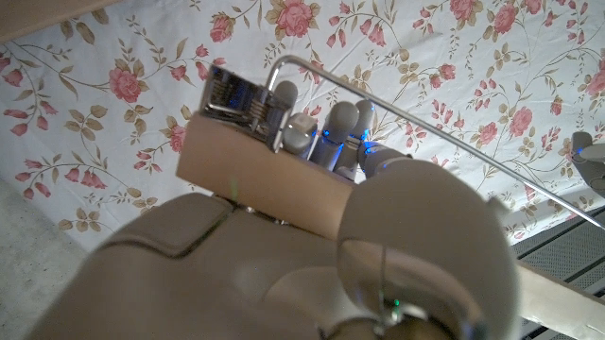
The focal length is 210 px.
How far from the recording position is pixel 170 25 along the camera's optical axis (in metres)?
0.336

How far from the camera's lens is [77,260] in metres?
0.455

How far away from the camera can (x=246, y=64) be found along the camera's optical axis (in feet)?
1.236

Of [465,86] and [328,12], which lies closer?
[328,12]

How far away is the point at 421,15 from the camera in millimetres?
404

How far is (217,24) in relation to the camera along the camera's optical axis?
0.348m

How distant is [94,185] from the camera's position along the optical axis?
393 millimetres

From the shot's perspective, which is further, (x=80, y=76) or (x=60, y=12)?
(x=80, y=76)

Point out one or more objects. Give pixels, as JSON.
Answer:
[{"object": "metal clip", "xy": [240, 99]}]

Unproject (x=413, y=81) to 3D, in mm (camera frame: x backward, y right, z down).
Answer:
(-442, 225, -186)

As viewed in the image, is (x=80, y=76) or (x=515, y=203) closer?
(x=80, y=76)

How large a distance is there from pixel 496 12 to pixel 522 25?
7.4cm

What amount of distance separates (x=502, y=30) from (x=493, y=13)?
0.134 ft

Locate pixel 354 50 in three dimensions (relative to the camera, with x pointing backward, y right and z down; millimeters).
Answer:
(-403, 93, -225)

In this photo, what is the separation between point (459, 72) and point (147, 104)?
621 mm

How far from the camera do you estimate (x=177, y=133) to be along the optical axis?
0.393 metres

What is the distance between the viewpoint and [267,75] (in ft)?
1.276

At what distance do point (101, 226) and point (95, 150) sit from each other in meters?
0.146
